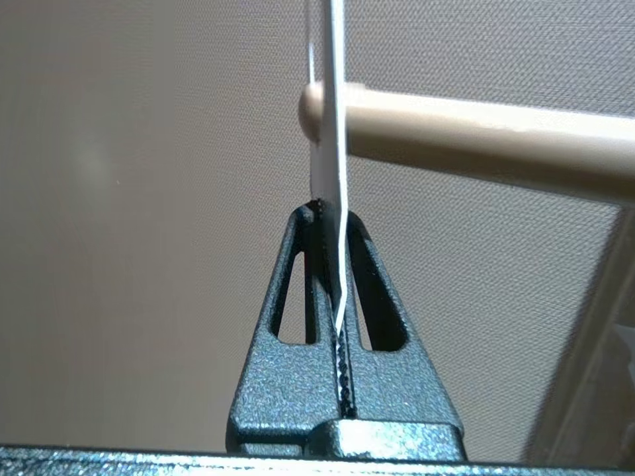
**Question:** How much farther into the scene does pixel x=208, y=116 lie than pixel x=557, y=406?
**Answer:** about 0.053m

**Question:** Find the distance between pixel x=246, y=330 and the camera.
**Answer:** about 0.271m

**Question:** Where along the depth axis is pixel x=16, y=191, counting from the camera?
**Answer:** about 0.373m

